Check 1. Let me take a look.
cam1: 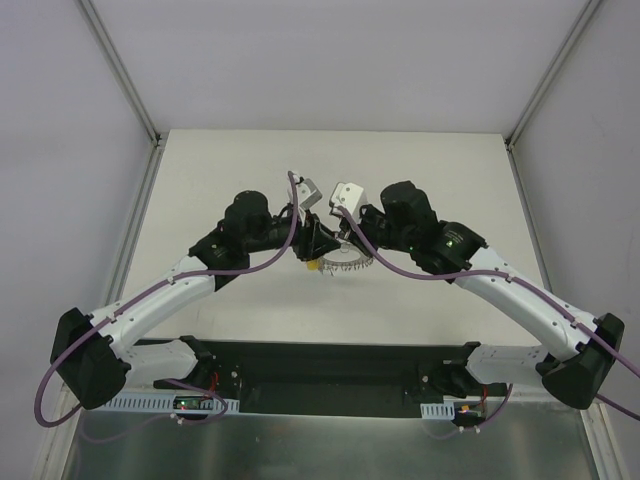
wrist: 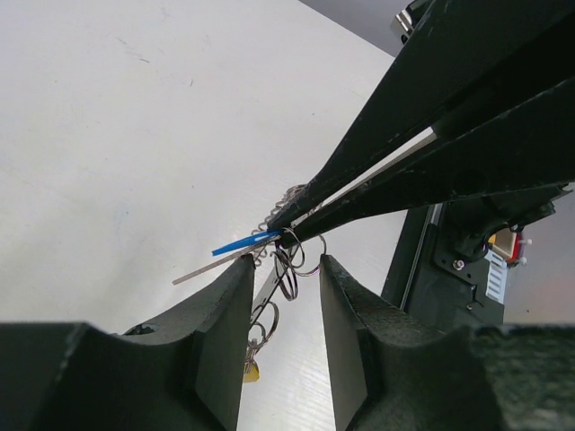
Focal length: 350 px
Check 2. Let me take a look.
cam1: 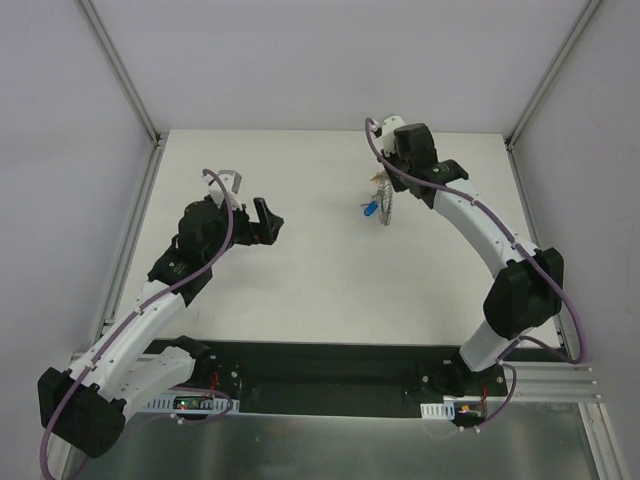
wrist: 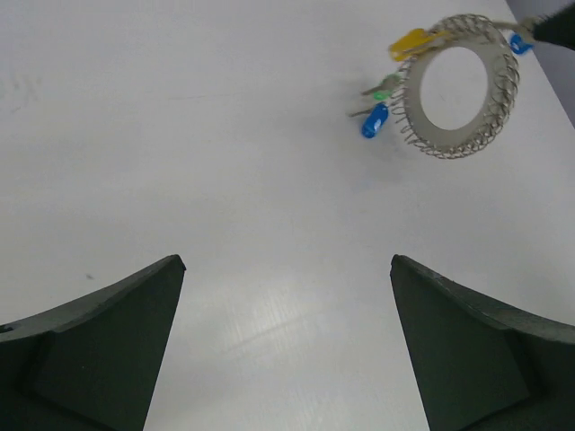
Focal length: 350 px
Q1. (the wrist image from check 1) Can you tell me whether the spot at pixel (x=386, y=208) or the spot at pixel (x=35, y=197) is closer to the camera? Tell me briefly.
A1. The spot at pixel (x=386, y=208) is in front.

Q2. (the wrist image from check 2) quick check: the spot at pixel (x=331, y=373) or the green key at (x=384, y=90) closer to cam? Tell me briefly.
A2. The spot at pixel (x=331, y=373), I think.

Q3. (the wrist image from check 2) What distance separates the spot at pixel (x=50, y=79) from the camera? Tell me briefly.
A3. Looks like 0.347 meters.

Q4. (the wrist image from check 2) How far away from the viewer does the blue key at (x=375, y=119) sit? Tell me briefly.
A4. Roughly 0.447 meters.

